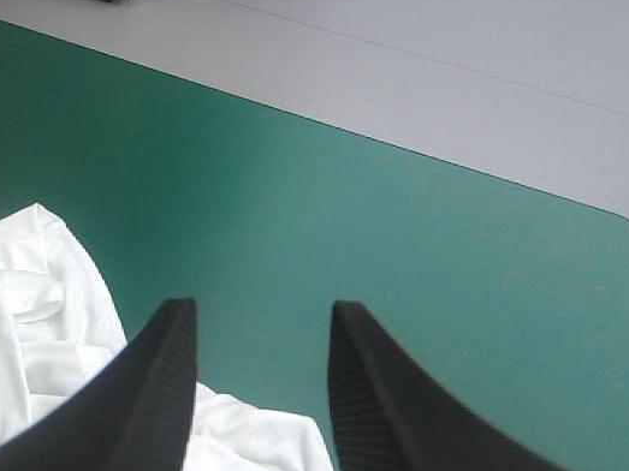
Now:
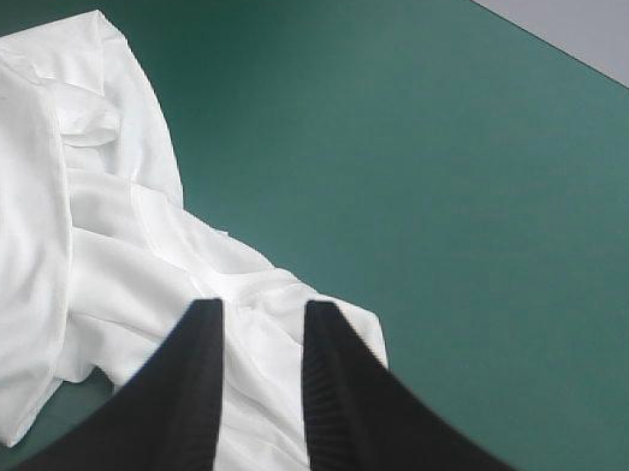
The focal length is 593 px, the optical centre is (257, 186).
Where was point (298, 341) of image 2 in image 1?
[246, 457]
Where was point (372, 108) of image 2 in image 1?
[282, 237]
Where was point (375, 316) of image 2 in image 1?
[312, 420]
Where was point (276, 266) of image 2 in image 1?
[217, 392]
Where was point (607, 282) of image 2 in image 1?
[512, 347]
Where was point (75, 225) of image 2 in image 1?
[31, 392]
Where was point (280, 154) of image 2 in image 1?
[209, 292]
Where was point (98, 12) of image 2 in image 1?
[37, 205]
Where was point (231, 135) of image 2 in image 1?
[163, 284]
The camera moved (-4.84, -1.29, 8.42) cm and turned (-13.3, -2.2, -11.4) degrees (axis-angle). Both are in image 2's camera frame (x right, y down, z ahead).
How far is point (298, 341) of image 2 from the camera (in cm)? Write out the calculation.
Match in image 1: (246, 457)
Lens distortion: small
With the camera's turn undone = (246, 457) rotated by (13.3, 2.2, 11.4) degrees = (232, 300)
Parallax in x = 232 - 298 = -66 px
Pixels from centre = 232 - 257 = -25 px
Depth = (focal length * move right - pixels from centre * move ahead) / parallax = (593 * (-4.84) - (-25) * 8.42) / (-66) = (-2870.12 - (-210.5)) / (-66) = -2659.62 / (-66) = 40.3 cm
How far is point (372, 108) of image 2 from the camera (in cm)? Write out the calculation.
Match in image 1: (282, 237)
Lens distortion: small
With the camera's turn undone = (282, 237) rotated by (13.3, 2.2, 11.4) degrees = (308, 106)
Parallax in x = 308 - 372 = -64 px
Pixels from centre = 308 - 257 = 51 px
Depth = (focal length * move right - pixels from centre * move ahead) / parallax = (593 * (-4.84) - 51 * 8.42) / (-64) = (-2870.12 - 429.42) / (-64) = -3299.54 / (-64) = 51.6 cm
